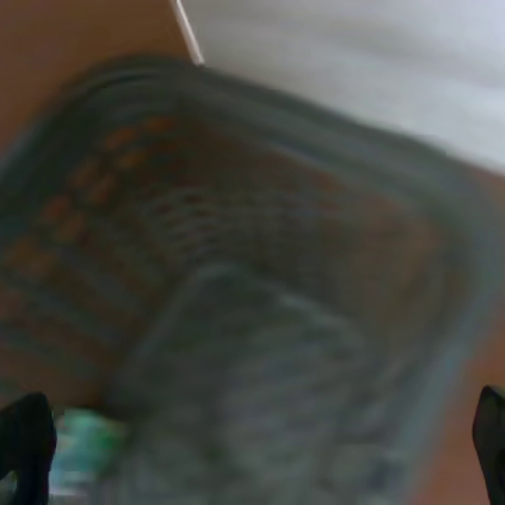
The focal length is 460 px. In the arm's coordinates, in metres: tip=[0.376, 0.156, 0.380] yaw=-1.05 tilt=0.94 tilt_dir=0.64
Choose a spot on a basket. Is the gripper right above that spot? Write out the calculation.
Basket: at (281, 211)
Where the gripper would land: (327, 469)
Gap right in the image ≈ -0.022 m
Gap up in the image ≈ 0.187 m
Image right, in the arm's axes = (cos(yaw), sin(yaw)) = (cos(-1.05), sin(-1.05)) = (0.498, -0.867)
Image up, in the arm's axes = (-sin(yaw), cos(yaw)) = (0.867, 0.498)
Move = gap right × image right + gap up × image up = -0.022 × (0.498, -0.867) + 0.187 × (0.867, 0.498) = (0.151, 0.112) m
New position = tip + move = (0.376, 0.156) + (0.151, 0.112) = (0.527, 0.268) m
Length of the move = √(0.151² + 0.112²) = 0.188 m
Lined up (within 0.02 m)? 0.188 ≥ 0.02, so no
